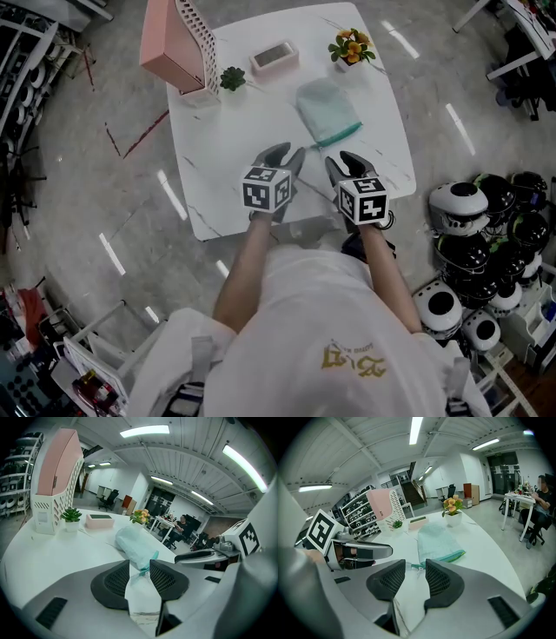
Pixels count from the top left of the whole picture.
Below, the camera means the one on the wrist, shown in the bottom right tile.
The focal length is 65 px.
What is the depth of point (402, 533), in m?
0.425
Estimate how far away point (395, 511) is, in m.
0.496
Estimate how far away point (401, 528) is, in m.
0.410
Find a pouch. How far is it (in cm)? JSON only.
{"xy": [436, 540], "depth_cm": 23.4}
